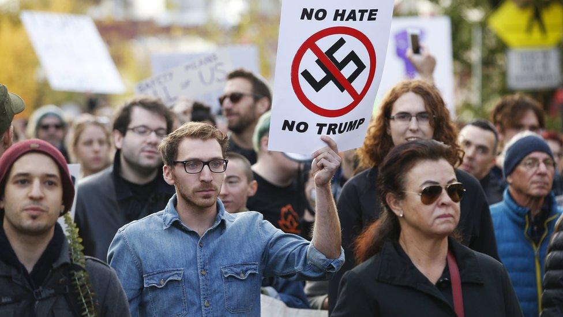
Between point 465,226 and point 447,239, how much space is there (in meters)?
1.79

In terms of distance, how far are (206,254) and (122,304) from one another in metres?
1.26

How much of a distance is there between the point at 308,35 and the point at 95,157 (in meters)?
8.29

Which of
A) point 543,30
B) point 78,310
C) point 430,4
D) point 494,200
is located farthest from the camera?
point 430,4

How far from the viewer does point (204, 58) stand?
17539 millimetres

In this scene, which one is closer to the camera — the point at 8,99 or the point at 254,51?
the point at 8,99

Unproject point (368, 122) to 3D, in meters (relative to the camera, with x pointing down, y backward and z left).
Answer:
(-0.18, -8.41, -0.43)

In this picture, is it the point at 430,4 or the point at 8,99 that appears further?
the point at 430,4

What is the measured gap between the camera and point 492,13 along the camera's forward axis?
31.8 metres

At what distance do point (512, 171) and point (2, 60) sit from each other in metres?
61.0

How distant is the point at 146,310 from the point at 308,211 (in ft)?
15.2

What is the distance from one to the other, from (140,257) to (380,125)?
2591mm

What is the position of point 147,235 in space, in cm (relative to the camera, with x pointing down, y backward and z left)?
(36, -796, 63)

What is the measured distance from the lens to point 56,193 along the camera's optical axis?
6592 mm

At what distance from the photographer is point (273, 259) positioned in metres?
8.06

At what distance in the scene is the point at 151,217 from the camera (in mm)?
8164

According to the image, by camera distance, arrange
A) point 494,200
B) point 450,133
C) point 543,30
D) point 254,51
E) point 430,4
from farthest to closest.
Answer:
point 430,4
point 543,30
point 254,51
point 494,200
point 450,133

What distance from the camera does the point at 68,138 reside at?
18.1 meters

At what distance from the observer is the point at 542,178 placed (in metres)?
11.5

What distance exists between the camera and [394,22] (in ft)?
64.3

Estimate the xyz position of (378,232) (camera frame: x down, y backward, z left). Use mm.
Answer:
(329, -7497, -427)

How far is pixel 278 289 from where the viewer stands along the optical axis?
10.6m

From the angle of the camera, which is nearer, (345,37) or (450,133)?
(345,37)
